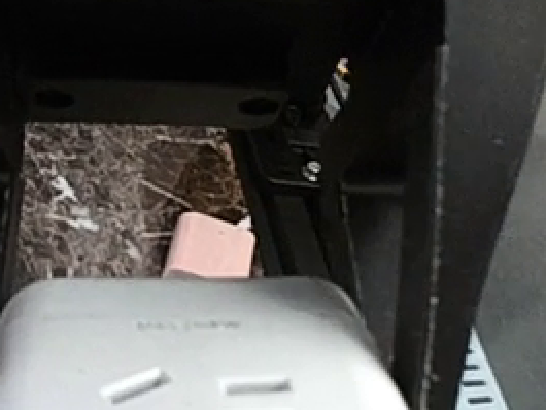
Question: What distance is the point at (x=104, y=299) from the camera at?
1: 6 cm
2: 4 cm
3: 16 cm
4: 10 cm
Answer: 4

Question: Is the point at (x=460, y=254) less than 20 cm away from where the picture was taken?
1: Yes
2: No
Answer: 1

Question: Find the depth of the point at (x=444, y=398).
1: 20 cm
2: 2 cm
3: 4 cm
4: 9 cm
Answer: 4

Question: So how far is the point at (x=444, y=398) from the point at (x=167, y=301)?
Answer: 4 cm

